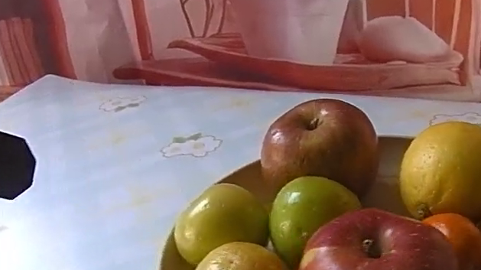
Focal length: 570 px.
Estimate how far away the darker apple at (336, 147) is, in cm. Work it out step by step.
Real size ≈ 6.1 cm
Endpoints: (262, 140), (377, 151)
Size in the image = sqrt((377 - 262)^2 + (151 - 140)^2) = 116 px
Depth = focal length * real size / size in the image = 570 * 6.1 / 116 = 30.0 cm
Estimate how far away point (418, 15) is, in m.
0.518
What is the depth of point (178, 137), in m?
0.444
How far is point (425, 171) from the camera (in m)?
0.267
